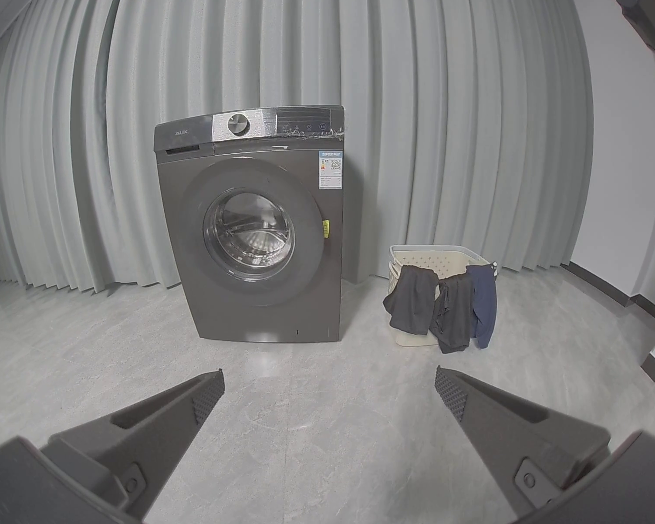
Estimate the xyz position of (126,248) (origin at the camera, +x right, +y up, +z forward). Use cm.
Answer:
(-124.4, 7.9, 112.3)

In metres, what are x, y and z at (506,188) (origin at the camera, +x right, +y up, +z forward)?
(1.155, 0.472, 1.197)

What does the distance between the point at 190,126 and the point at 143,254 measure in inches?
41.22

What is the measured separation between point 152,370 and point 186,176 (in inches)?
28.43

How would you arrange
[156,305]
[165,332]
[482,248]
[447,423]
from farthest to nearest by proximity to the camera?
[482,248] > [156,305] > [165,332] > [447,423]

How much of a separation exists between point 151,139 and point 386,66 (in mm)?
1300

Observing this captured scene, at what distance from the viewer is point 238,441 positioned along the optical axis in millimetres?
507

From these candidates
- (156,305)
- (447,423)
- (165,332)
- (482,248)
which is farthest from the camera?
(482,248)

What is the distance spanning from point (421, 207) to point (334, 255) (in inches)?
29.64

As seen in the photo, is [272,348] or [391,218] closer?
[272,348]

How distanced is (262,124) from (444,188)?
1080 millimetres

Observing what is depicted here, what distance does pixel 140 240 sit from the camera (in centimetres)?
114.2

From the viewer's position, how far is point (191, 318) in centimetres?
99.8

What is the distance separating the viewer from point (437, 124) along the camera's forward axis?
997mm

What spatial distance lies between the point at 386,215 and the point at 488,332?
77.2cm

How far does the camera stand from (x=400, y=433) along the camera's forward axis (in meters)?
0.54

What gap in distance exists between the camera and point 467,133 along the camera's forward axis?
1.02 m

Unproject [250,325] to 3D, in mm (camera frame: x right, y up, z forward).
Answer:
(-292, -242, 820)

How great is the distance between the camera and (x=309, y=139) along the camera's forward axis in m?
0.57

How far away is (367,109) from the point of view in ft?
3.10

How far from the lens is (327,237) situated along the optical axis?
27.32 inches

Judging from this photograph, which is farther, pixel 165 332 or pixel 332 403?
pixel 165 332

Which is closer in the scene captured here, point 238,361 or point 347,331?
point 238,361
